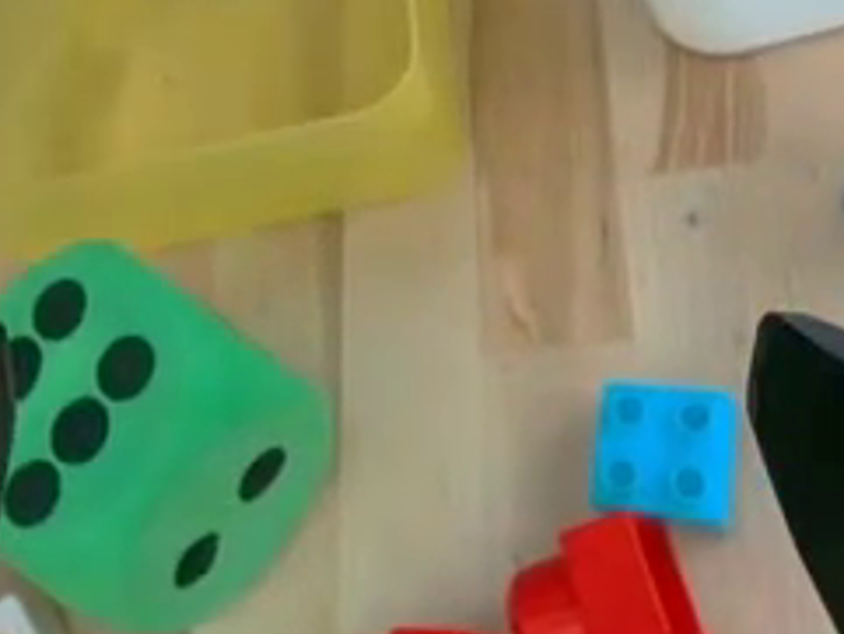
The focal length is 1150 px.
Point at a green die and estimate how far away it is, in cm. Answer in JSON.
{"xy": [141, 436], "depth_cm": 27.6}
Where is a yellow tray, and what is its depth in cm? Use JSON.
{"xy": [152, 92], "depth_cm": 42.4}
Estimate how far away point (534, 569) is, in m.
0.280
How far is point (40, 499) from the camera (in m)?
0.278
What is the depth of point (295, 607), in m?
0.322
